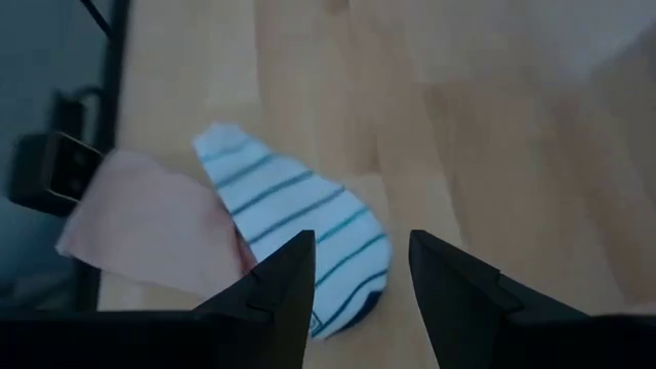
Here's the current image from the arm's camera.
gripper has to go left to reach the pale pink garment at pixel [149, 230]? yes
Is the pale pink garment at pixel [149, 230] still farther away than 6.7cm along the line the tool tip is pointing? yes
Sideways distance, fingertips to the striped garment at pixel [283, 201]? Round it. 4cm left
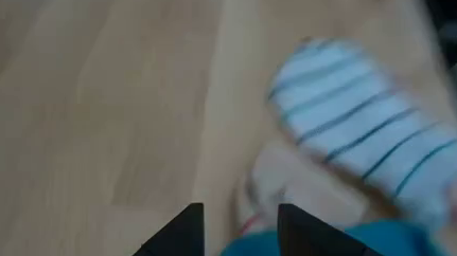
gripper has to go left to reach the small white striped garment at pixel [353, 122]? no
Is the small white striped garment still farther away than 10cm along the line the tool tip is pointing? yes
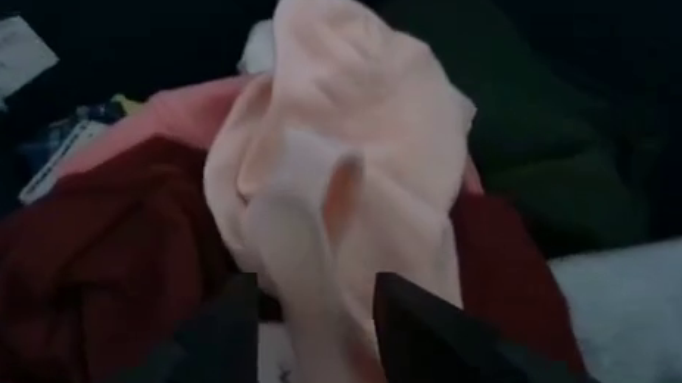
gripper has to go left to reach the pink garment at pixel [181, 117]? yes
Is the grey garment at pixel [656, 326] still farther away than 5cm along the line the tool tip is pointing? no
